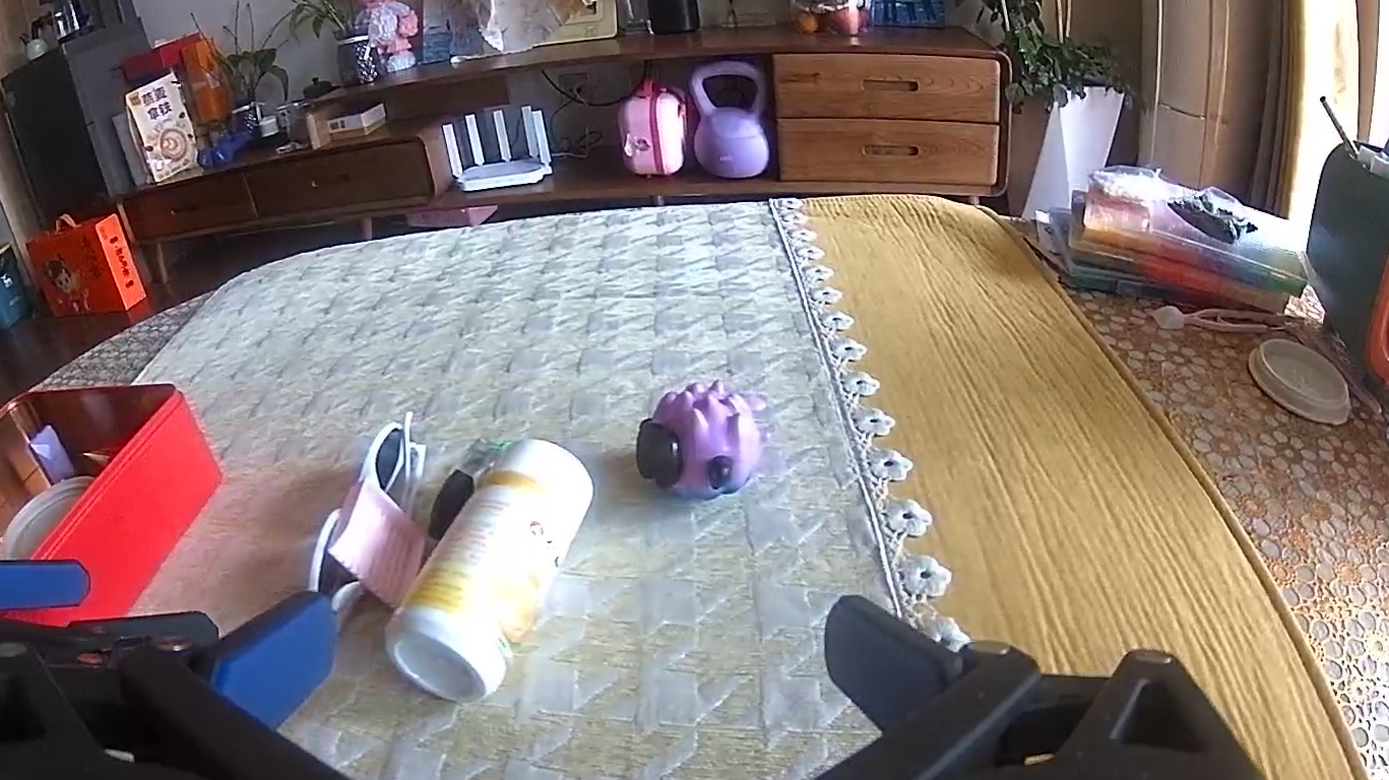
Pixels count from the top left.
[request] the white bottle seen at (472, 603), width
Give it in m. Digits only.
[reply] 0.04
[request] the purple toy seen at (698, 448), width
Give it in m. Digits only.
[reply] 0.05
[request] How far is the white bottle seen at (472, 603) from the purple toy seen at (698, 448), in m? Digits only.
[reply] 0.12
[request] Could you estimate how far the purple toy seen at (698, 448) is from the camera, in m? Digits only.
[reply] 0.31
